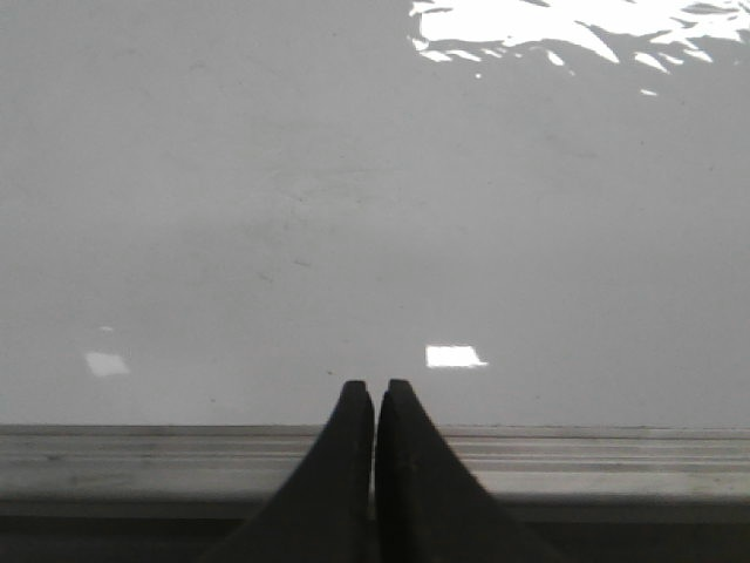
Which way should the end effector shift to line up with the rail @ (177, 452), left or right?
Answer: left
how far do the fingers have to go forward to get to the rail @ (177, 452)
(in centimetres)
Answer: 5.0
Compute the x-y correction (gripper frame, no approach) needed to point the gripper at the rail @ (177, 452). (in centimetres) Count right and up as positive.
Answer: (-6.0, -4.7)
